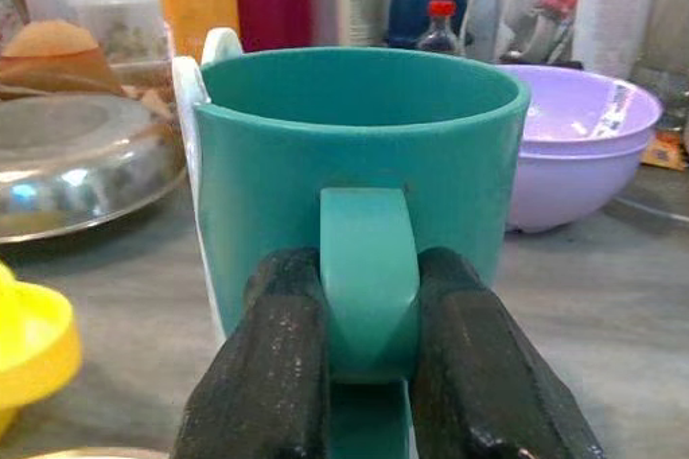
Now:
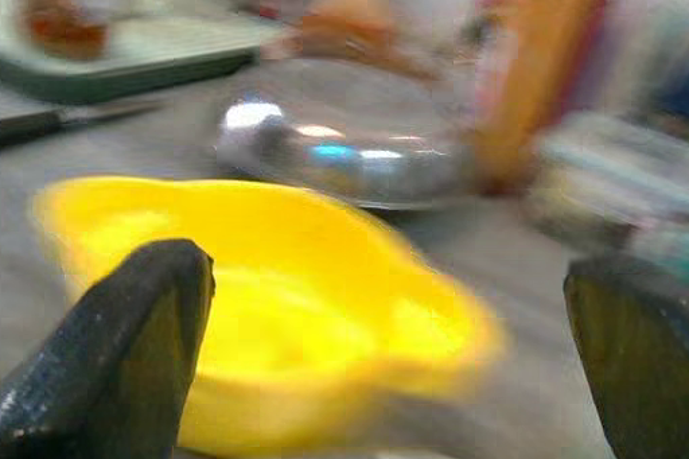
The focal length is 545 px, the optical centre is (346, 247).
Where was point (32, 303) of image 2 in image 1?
out of view
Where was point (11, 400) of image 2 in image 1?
on the gripper
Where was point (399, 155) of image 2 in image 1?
[92, 172]
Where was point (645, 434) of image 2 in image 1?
on the gripper
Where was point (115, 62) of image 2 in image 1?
out of view
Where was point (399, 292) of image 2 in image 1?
[22, 316]
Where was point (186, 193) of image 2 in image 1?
out of view
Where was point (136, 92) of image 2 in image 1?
out of view
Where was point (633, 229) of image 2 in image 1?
hidden
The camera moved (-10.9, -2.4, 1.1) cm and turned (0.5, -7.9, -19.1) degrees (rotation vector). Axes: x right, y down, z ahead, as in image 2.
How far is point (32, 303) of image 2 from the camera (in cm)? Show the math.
In image 1: out of view, so can't triangulate
Depth ≈ 20.7 cm
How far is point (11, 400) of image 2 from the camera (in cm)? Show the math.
In image 1: it moves with the camera, so can't triangulate
Depth ≈ 5.6 cm
